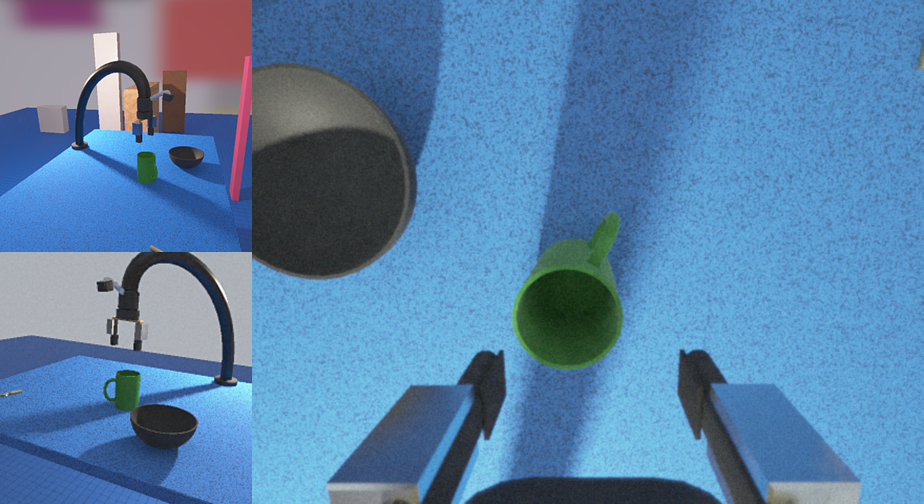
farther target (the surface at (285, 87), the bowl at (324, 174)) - The bowl at (324, 174).
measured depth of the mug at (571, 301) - 33 cm.
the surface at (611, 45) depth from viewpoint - 29 cm.
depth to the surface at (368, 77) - 30 cm.
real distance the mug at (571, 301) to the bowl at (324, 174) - 24 cm.
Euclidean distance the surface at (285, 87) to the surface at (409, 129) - 8 cm.
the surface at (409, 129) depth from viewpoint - 30 cm.
